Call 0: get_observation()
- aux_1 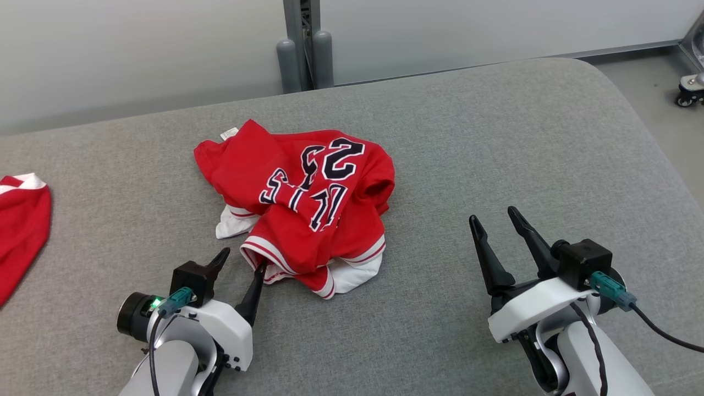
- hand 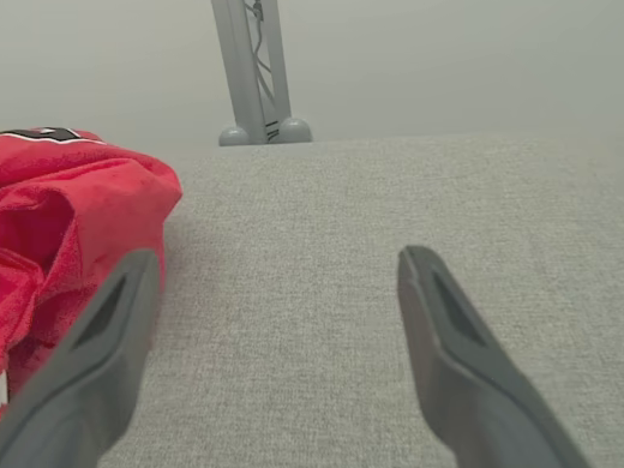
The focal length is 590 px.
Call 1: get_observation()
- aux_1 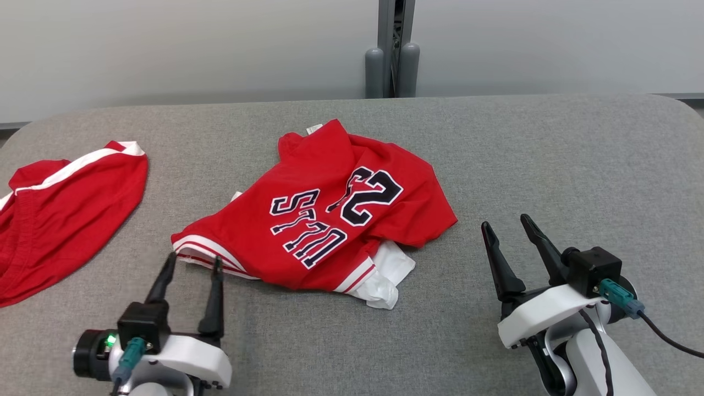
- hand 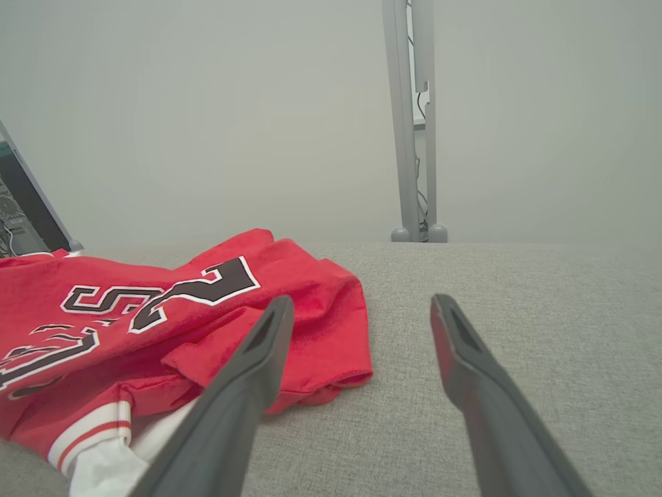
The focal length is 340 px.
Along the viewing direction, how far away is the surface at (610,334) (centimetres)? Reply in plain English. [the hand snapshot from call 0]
It's about 23.6 cm away.
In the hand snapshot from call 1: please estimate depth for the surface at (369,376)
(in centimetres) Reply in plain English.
I'd estimate 20.8 cm.
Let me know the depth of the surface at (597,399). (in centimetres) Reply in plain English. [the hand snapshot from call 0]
Depth: 21.2 cm.
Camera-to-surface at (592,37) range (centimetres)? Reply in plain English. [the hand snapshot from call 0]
65.8 cm from the camera.
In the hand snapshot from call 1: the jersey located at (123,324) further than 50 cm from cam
no
